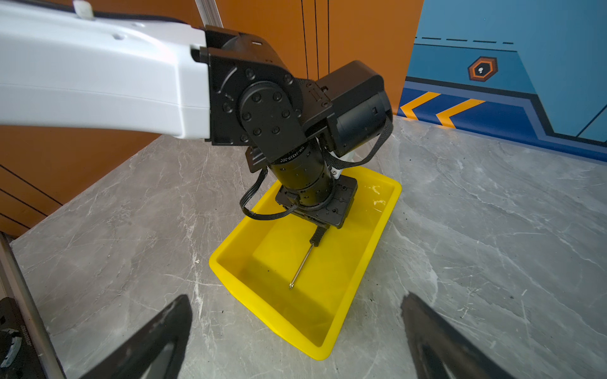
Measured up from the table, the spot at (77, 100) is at 11.5 inches.
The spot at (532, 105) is 2.3 inches above the table.
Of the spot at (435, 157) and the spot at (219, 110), the spot at (219, 110) is higher.
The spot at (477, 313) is 0.0 inches above the table.
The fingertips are 9.1 inches off the table.
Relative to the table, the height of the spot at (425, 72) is 3.6 inches.
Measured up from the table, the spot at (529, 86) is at 3.5 inches.
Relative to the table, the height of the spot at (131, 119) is 10.8 inches.
